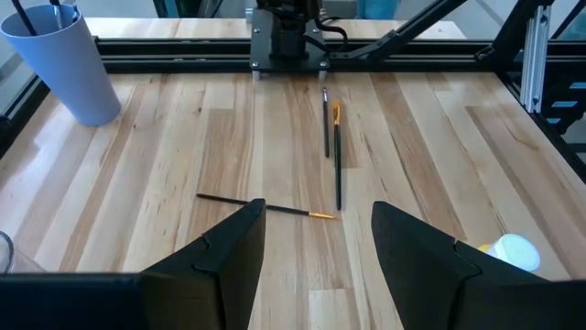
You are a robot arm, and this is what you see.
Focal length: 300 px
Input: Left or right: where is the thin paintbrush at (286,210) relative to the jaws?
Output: left
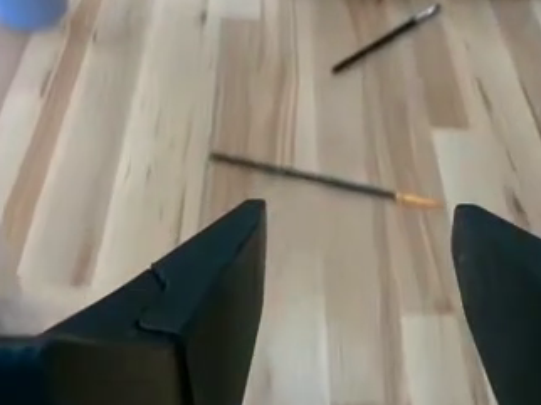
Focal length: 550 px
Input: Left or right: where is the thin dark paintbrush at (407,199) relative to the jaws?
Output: right
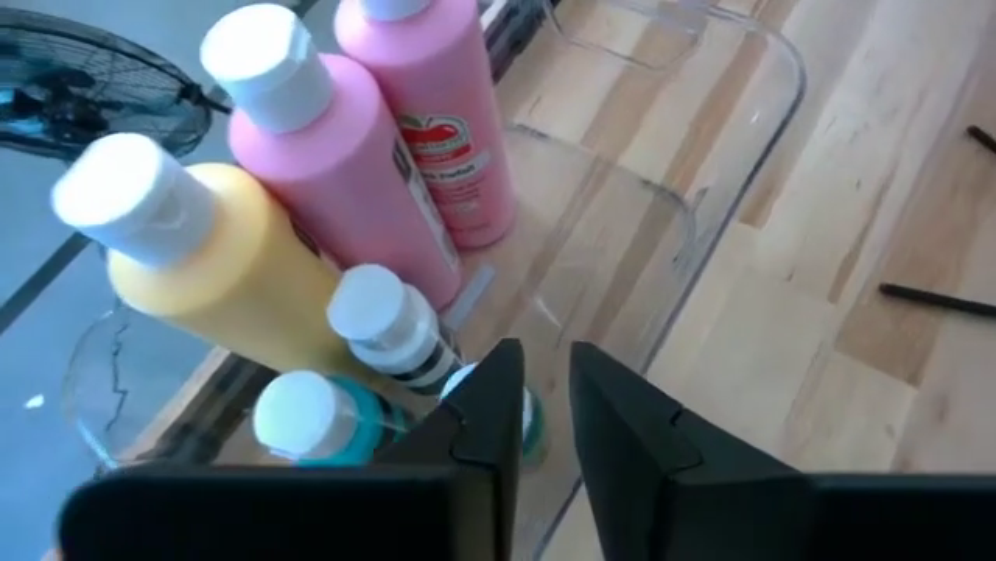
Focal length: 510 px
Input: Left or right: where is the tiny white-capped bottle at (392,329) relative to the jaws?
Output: left
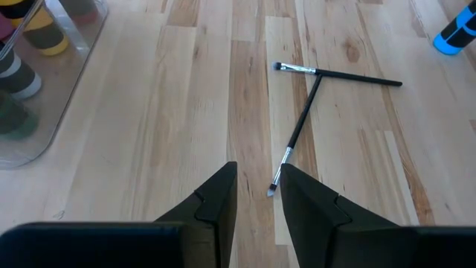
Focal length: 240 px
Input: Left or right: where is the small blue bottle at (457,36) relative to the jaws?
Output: right
